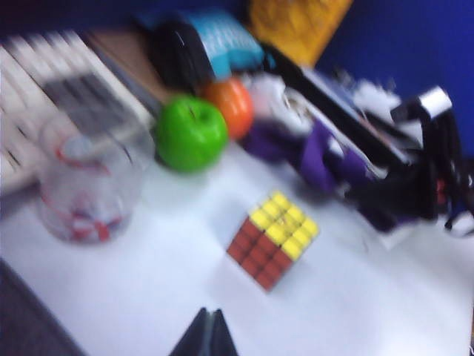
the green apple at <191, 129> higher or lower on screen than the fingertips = higher
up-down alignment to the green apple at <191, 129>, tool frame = down by 1.7 in
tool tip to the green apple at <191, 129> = 10.6 in
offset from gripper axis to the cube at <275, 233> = right by 1.4 in / down by 4.0 in
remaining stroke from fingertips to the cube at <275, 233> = 6.5 in
